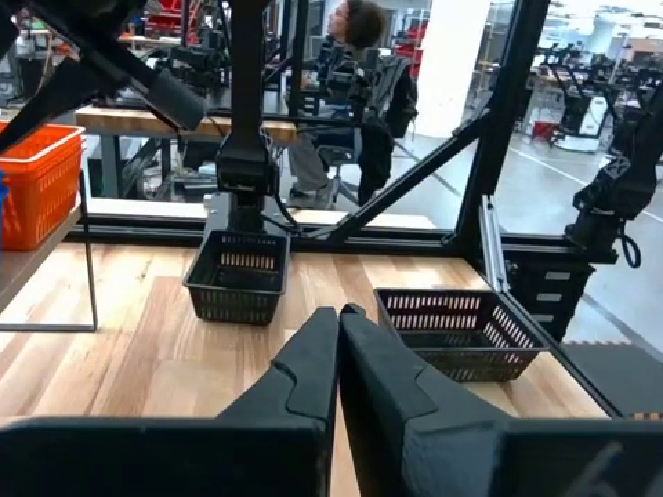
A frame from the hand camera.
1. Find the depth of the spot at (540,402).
Roughly 45.7 centimetres.
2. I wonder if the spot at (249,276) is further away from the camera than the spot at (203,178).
no
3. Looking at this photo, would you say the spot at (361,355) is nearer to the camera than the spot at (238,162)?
yes
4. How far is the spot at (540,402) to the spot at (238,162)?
Straight line: 46.7 centimetres.
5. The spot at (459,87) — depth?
It's about 479.8 centimetres away.
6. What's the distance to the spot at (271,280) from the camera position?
I'd estimate 60.5 centimetres.
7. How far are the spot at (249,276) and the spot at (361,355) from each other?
My estimate is 54.2 centimetres.
